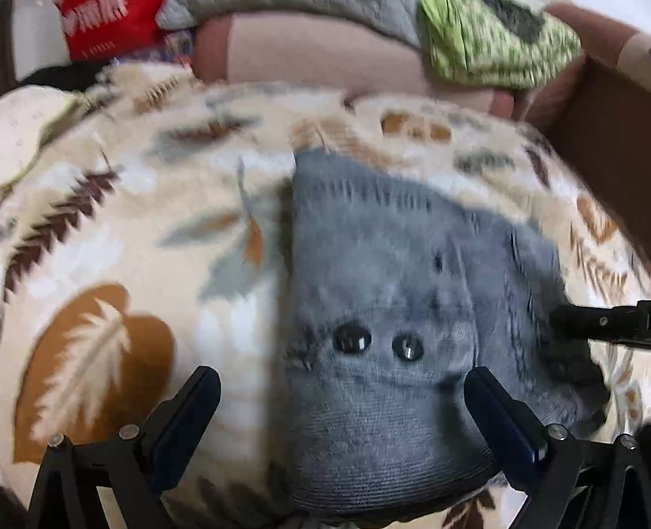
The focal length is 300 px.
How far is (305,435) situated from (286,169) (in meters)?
0.240

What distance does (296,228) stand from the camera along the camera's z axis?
0.165m

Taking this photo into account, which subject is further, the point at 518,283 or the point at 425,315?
the point at 518,283

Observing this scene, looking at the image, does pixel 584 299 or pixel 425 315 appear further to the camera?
pixel 584 299

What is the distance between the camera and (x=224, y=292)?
180 millimetres

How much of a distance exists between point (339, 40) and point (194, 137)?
1.354 ft

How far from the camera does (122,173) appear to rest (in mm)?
253

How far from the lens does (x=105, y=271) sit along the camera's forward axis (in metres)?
0.175

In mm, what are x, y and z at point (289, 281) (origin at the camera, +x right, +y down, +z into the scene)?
(-23, 11, 194)

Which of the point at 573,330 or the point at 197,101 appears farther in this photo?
the point at 197,101

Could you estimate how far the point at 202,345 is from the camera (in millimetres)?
153

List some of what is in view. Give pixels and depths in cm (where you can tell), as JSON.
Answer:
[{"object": "grey-blue denim pants", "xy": [389, 291], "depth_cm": 12.8}, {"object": "brown board", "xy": [631, 145]}, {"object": "red bag", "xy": [108, 10]}, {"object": "leaf-patterned blanket", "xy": [98, 242], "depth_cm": 19.1}, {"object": "green patterned cloth", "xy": [485, 39]}]

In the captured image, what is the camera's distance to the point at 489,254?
0.568 feet

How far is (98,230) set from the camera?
200 millimetres

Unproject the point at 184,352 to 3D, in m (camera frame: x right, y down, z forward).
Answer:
(-0.080, 0.048, 0.148)

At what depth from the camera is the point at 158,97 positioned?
1.352ft

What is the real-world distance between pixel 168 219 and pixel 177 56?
54.6 centimetres

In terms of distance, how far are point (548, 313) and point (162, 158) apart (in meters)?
0.380
